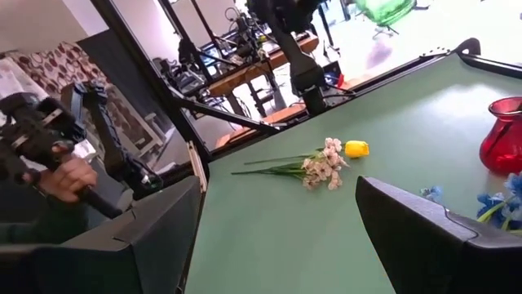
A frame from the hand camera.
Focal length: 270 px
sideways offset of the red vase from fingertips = Right 319 mm
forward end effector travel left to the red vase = 241 mm
